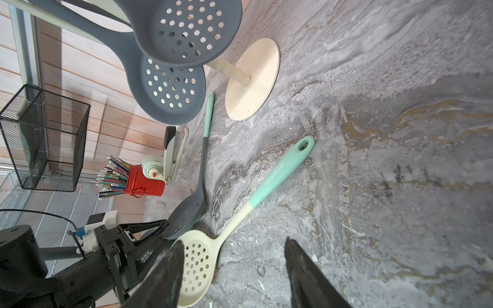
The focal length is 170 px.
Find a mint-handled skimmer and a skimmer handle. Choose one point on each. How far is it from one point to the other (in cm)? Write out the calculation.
Mint-handled skimmer: pixel (202, 247), depth ≈ 30.4 cm
Skimmer handle: pixel (300, 150), depth ≈ 19.5 cm
Difference in the image plane ≈ 20.7 cm
Depth difference = 30.4 - 19.5 = 10.9 cm
Straight-line distance = sqrt(difference in the image plane^2 + depth difference^2) = sqrt(20.7^2 + 10.9^2) = 23.4 cm
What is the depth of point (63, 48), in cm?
43.1
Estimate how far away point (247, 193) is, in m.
0.259
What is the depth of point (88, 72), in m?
0.480
